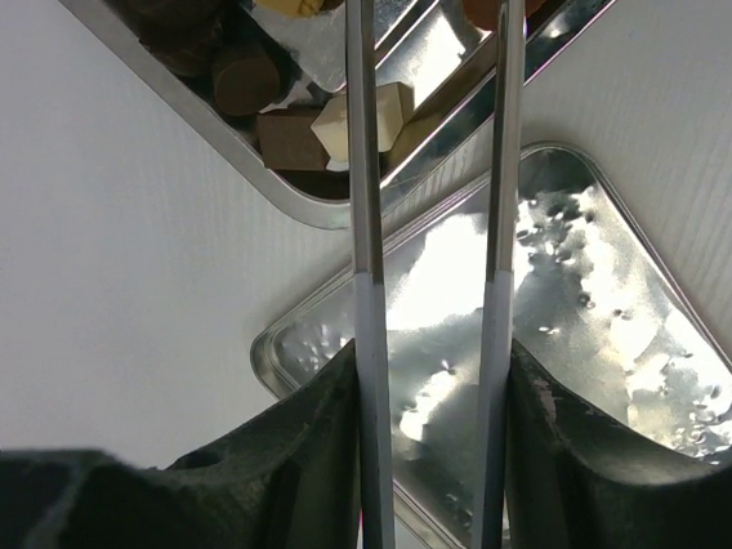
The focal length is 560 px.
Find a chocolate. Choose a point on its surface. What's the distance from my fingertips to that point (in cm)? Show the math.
Where the fingertips would meet: pixel (434, 348), depth ≈ 14.9 cm
Chocolate: pixel (290, 148), depth ≈ 20.2 cm
Forward = object depth − fingertip depth = 20.2 − 14.9 = 5.3 cm
Right of the fingertips ≈ -5.3 cm
Down from the fingertips ≈ -6.6 cm
Straight-line distance = √(forward² + right² + down²) = √(5.3² + (-5.3)² + (-6.6)²) = 10.0 cm
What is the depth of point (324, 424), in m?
0.089
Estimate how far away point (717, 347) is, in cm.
22.2
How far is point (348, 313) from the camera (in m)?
0.252
